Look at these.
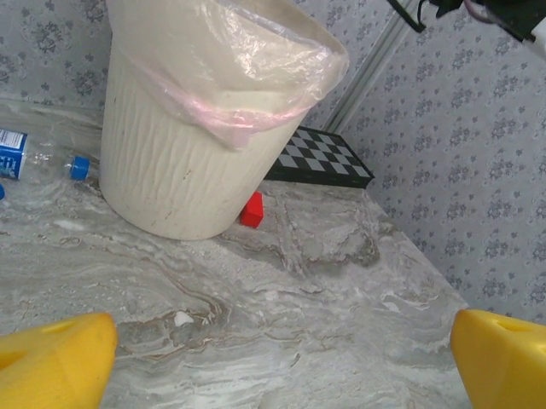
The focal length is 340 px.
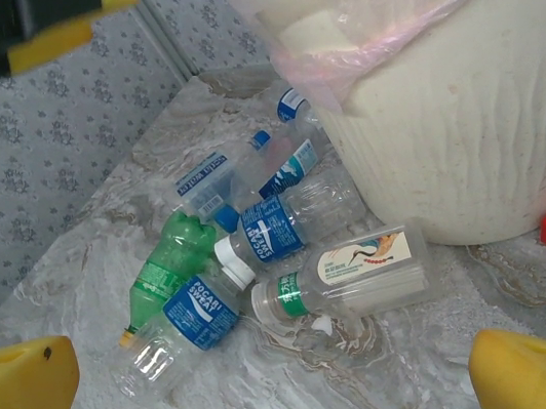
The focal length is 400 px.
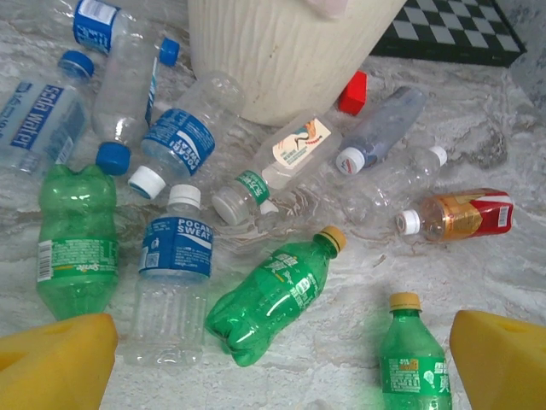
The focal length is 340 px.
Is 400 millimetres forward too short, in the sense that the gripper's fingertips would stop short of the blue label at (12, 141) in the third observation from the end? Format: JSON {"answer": false}
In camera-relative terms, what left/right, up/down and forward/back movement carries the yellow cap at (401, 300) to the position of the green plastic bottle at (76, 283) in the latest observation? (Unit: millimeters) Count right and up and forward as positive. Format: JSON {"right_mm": -285, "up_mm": 36, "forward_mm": -82}
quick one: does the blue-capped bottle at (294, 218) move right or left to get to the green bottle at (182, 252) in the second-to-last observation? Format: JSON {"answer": "left"}
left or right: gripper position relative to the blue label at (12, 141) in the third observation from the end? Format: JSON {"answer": "right"}
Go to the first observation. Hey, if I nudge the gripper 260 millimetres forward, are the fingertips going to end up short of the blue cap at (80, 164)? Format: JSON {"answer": true}
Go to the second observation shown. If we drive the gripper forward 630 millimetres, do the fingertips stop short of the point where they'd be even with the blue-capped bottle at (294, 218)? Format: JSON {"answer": false}
